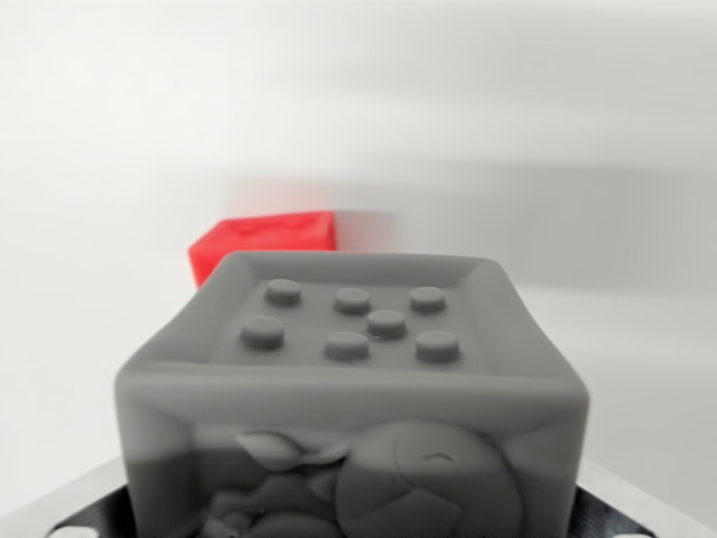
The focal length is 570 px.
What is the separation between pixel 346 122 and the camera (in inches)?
10.36

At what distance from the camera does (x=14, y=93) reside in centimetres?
26.0

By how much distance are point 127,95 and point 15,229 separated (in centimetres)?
8.8

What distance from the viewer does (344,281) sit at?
10.3 cm

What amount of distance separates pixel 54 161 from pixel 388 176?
15.7 cm

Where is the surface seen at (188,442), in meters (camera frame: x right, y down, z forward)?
(-0.023, 0.022, 0.072)

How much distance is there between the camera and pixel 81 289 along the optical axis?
28.8cm

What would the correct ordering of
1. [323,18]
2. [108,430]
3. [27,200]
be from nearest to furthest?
[323,18] → [27,200] → [108,430]

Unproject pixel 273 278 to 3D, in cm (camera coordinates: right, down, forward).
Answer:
(-1.7, 0.1, 10.4)

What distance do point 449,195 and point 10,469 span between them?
28.3 cm

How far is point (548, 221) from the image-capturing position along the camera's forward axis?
0.275m

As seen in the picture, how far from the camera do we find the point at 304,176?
0.887ft

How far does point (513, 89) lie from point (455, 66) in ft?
0.093

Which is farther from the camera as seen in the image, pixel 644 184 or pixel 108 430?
pixel 108 430

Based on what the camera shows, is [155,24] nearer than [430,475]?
No

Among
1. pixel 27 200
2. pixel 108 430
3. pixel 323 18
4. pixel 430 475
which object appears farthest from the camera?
pixel 108 430

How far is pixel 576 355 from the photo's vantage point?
11.65 inches

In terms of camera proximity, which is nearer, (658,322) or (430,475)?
(430,475)

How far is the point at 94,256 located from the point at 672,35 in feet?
0.942

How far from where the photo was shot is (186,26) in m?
0.252

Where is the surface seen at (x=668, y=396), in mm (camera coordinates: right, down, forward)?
(159, 66, 302)

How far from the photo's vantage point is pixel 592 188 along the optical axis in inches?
10.65

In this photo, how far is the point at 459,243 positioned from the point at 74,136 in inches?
7.43
